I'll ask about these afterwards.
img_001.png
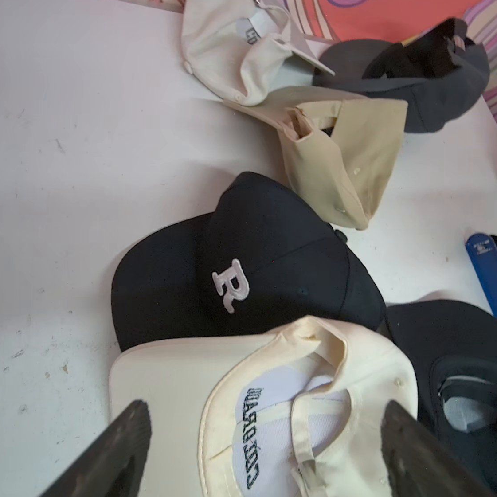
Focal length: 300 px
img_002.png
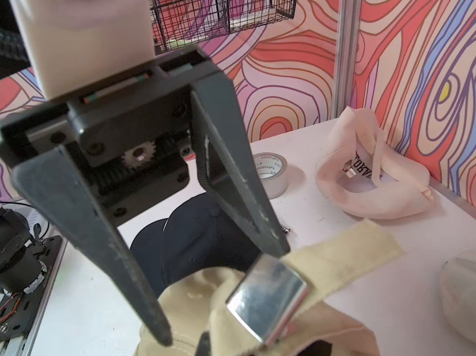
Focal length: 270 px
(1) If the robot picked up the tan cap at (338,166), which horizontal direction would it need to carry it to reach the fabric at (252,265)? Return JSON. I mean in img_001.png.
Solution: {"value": "left"}
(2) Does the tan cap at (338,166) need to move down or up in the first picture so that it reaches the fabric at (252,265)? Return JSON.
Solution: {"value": "down"}
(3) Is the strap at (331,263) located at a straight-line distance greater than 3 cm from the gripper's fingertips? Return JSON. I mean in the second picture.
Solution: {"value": true}
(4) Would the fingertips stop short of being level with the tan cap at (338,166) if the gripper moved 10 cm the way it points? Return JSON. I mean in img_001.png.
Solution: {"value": true}
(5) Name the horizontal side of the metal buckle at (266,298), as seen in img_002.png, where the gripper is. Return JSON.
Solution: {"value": "left"}
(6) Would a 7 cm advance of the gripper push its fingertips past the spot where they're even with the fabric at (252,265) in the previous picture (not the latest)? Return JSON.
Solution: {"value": false}
